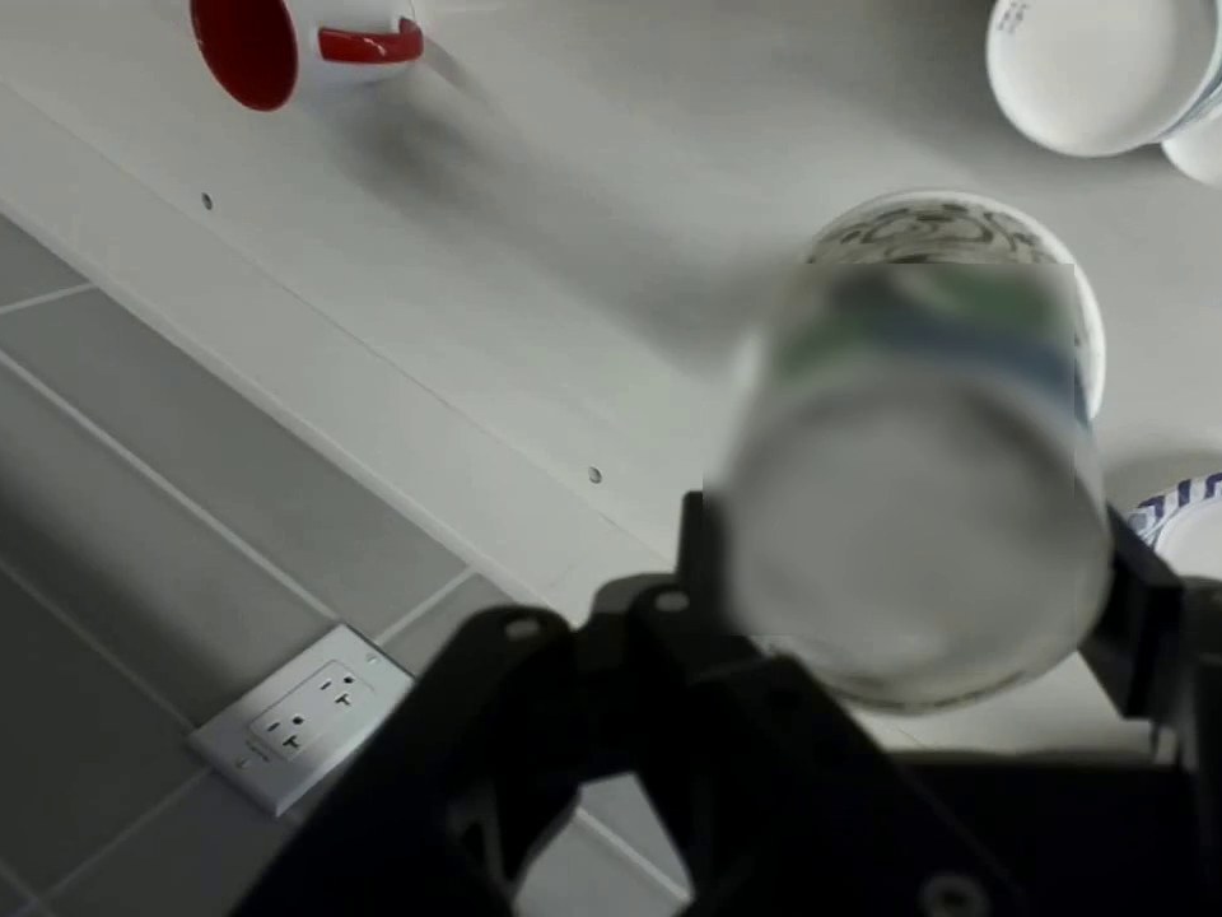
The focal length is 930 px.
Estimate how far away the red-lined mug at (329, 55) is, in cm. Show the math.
True size ≈ 13.0 cm
Edges: (203, 55), (420, 55)
Size in pixels = 420 - 203 = 217 px
Distance = focal length · true size / size in pixels = 930 · 13.0 / 217 = 55.7 cm
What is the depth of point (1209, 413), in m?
0.50
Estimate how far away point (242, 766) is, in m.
0.52
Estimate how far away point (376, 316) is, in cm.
76.6
